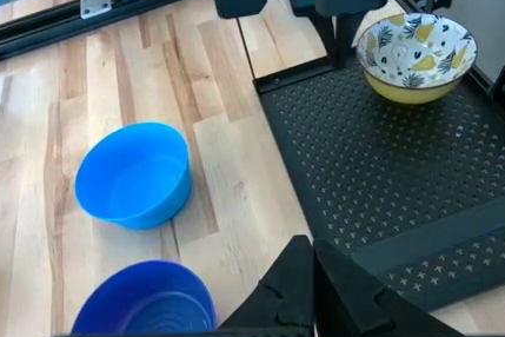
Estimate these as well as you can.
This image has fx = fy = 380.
[request] Should the operator aim the camera further right or left to frame the patterned bowl at <414, 48> in the middle?
[1] right
[2] left
[reply] [1]
[request] Which way should the blue bowl at <132, 185> slide to reach the nearer side edge of the photo, right or left?
[1] left
[2] right
[reply] [1]
[request] If this photo were rotated 180 degrees, would the blue bowl at <132, 185> end up left of centre?
[1] no
[2] yes
[reply] [1]
